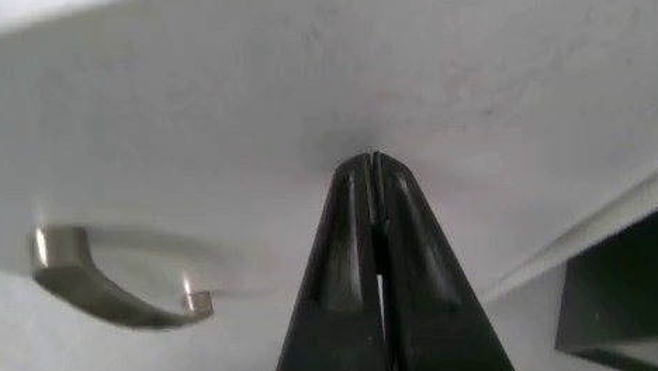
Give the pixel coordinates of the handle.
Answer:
(117, 293)

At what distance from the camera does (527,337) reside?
0.912 meters

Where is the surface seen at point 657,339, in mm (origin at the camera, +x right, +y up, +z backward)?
(429, -201, -582)

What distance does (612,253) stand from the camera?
77.1 centimetres

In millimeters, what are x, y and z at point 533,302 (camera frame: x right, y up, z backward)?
(425, -244, -939)

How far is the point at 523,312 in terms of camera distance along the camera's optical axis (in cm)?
93.4

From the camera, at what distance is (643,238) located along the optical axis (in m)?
0.684

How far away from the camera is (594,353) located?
2.777 feet

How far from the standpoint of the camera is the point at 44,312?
3.394 feet

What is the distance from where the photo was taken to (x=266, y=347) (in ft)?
3.122

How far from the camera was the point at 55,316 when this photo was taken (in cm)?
102.6

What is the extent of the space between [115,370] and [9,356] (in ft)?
0.832
